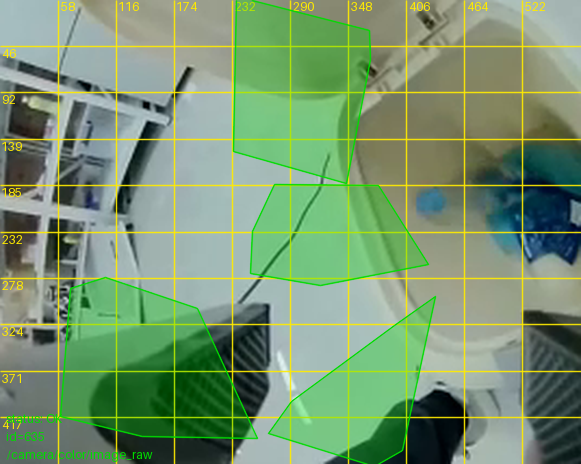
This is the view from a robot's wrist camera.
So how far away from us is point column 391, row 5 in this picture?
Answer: 19.3 cm.
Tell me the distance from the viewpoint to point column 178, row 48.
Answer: About 19.7 cm from the camera.
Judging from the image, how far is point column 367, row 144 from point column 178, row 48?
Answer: It's about 17.6 cm.
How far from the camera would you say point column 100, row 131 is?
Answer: Somewhere near 194.7 cm.
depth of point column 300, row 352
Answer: It's roughly 95.1 cm from the lens.
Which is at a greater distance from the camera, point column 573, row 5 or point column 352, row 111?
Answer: The more distant is point column 573, row 5.
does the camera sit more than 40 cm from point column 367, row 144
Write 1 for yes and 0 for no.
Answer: 0
